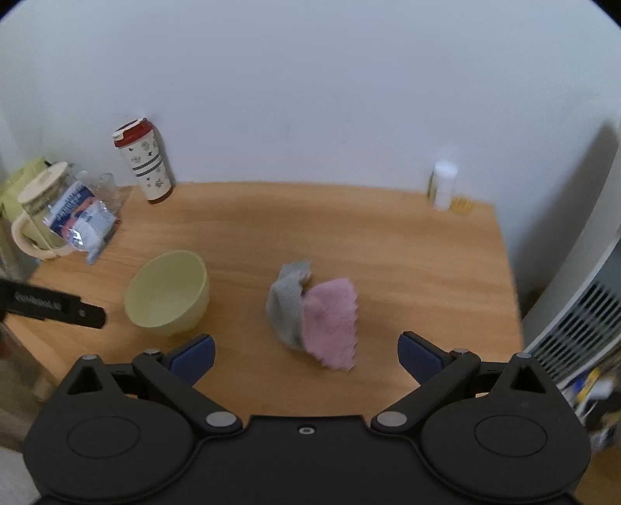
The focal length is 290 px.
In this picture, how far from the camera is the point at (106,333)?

36.8 centimetres.

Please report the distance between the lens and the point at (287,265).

39.6 centimetres.

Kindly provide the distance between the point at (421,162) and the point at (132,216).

58.3 centimetres.

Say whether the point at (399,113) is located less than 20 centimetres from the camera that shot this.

No.

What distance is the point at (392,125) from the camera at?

39.0 centimetres.

